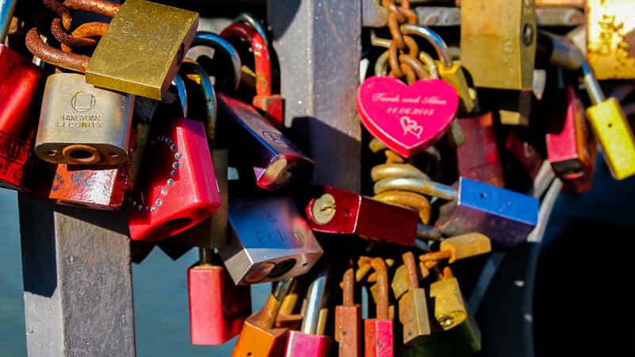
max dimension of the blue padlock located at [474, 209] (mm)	72
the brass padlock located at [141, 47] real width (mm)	42
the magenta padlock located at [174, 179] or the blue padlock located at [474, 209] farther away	blue padlock
